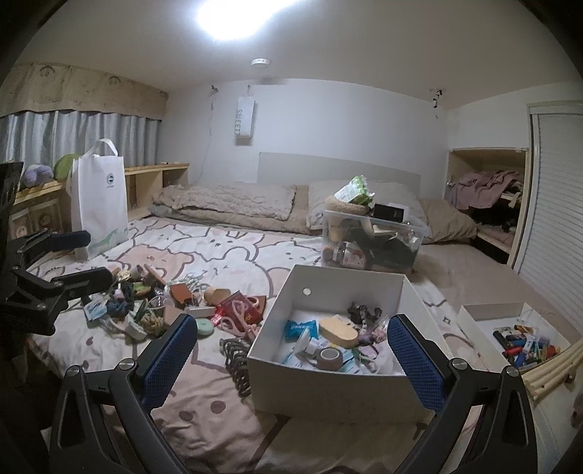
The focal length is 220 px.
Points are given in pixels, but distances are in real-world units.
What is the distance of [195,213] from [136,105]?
3.265 feet

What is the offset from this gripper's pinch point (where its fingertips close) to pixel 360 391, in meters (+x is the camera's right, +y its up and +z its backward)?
(0.076, -0.126, -0.086)

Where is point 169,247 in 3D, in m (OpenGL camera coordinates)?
(-0.505, 0.014, -0.821)

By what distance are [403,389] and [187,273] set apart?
0.660 m

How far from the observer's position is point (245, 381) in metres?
0.292

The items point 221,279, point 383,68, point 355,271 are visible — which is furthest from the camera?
point 383,68

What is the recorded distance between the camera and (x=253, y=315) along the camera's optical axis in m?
0.447

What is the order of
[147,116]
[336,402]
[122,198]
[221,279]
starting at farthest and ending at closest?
[147,116] > [122,198] > [221,279] > [336,402]

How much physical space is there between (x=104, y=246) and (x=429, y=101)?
2112mm

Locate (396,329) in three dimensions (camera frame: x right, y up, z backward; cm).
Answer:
(5.2, -4.0, -10.0)

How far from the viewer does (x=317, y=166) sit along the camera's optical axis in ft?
4.739

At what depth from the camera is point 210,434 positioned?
8.46 inches

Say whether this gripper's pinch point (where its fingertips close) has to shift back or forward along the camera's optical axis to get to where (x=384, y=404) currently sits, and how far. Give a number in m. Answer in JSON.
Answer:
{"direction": "forward", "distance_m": 0.089}

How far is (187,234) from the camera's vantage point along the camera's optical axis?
0.971m

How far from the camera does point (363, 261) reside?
28.91 inches

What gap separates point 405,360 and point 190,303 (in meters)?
0.490

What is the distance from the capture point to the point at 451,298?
0.575 metres

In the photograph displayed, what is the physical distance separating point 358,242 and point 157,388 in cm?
71.9

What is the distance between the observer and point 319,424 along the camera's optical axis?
244 mm

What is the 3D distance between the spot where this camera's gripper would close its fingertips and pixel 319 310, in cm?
42.3

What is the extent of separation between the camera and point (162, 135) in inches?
56.79

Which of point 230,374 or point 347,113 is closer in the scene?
point 230,374

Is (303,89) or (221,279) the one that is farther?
(303,89)

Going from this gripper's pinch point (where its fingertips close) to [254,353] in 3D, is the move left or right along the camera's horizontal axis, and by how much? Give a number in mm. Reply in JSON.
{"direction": "left", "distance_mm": 50}

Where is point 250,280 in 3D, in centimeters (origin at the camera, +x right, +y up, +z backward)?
(-12.7, -8.9, -65.4)

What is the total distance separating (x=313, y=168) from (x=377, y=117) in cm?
60.1

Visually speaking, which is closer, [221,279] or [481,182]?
[221,279]
